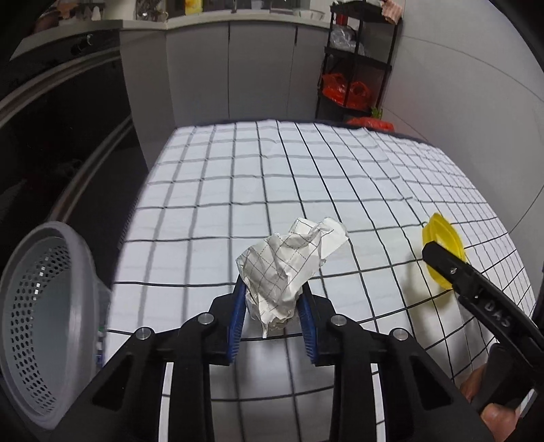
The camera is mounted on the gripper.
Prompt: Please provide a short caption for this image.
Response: Two robotic grippers work above a table covered with a checked cloth.

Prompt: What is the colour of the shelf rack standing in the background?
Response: Black

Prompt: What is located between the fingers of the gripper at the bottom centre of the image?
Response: A crumpled white item

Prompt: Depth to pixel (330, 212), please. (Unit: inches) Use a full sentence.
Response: From the lens, pixel (330, 212) is about 8.9 in away.

